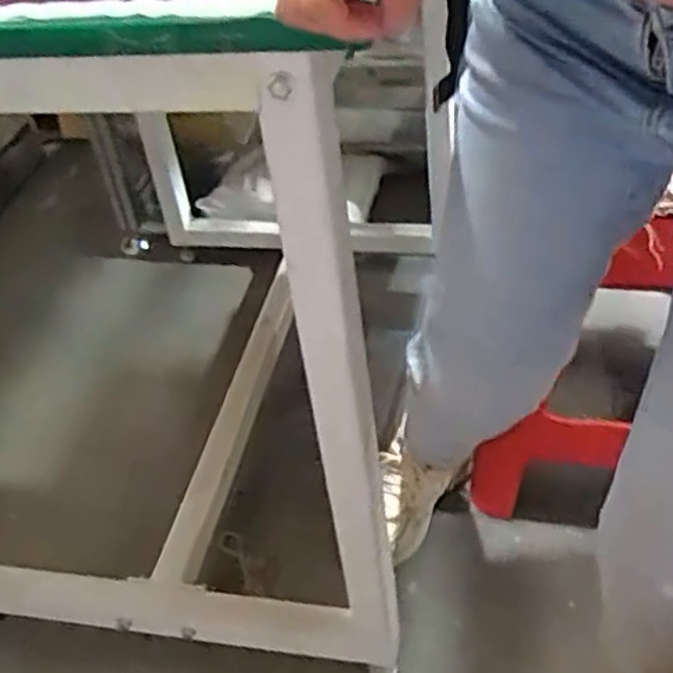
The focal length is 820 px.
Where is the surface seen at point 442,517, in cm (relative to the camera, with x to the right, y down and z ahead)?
(14.4, 24.2, 113.1)

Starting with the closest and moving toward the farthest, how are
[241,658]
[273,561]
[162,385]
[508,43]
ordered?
[508,43]
[241,658]
[273,561]
[162,385]

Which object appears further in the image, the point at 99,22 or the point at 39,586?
the point at 39,586

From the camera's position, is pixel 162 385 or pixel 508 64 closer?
pixel 508 64

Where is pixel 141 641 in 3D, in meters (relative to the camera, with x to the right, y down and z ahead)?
(-0.231, 0.360, 1.020)

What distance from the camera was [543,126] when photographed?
1.754 ft

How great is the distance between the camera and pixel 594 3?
1.472 ft

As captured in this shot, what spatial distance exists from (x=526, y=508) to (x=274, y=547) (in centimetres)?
34.2

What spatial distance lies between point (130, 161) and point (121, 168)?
0.03m

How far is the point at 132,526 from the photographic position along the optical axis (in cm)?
146.3

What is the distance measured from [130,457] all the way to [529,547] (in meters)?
0.75

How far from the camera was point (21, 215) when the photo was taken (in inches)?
72.99

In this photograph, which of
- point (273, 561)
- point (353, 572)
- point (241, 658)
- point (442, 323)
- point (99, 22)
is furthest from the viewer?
point (273, 561)

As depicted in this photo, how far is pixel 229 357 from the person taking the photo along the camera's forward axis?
137.6 cm

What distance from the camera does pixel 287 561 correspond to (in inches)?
43.87

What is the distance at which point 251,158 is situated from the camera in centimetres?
177.0

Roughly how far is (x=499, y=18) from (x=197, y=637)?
0.79 metres

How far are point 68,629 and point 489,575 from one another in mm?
529

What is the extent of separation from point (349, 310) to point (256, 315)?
76.3 centimetres

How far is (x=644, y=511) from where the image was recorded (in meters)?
0.51

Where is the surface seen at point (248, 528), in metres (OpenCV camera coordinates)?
(-0.122, 0.265, 1.175)

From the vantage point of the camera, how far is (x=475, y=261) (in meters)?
0.63

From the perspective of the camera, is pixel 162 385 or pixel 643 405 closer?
pixel 643 405
